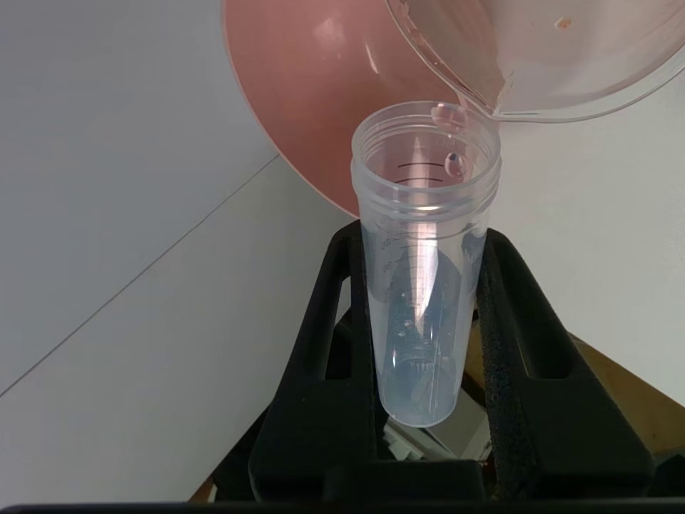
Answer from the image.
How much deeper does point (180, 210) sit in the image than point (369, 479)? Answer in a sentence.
From the viewpoint, point (180, 210) is farther than point (369, 479) by approximately 32.4 centimetres.
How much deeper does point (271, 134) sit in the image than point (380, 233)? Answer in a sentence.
From the viewpoint, point (271, 134) is farther than point (380, 233) by approximately 17.3 centimetres.
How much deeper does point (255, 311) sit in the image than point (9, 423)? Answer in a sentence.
From the viewpoint, point (255, 311) is farther than point (9, 423) by approximately 21.3 centimetres.
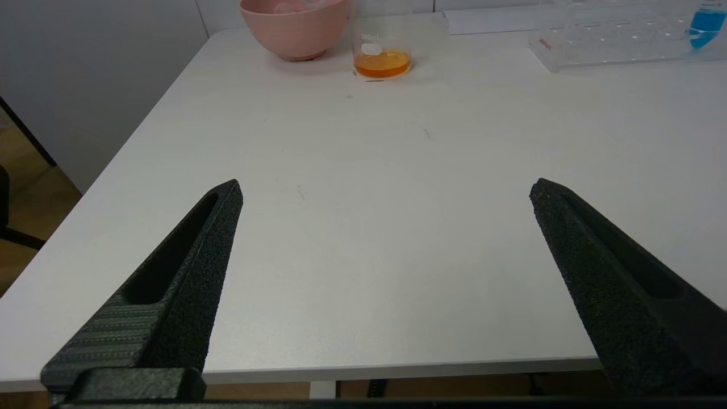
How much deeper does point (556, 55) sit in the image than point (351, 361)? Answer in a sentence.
From the viewpoint, point (556, 55) is farther than point (351, 361) by approximately 21.8 centimetres.
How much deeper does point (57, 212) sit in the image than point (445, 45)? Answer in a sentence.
From the viewpoint, point (57, 212) is farther than point (445, 45) by approximately 103.6 centimetres.
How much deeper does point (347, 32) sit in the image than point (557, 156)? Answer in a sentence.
From the viewpoint, point (347, 32) is farther than point (557, 156) by approximately 23.8 centimetres.
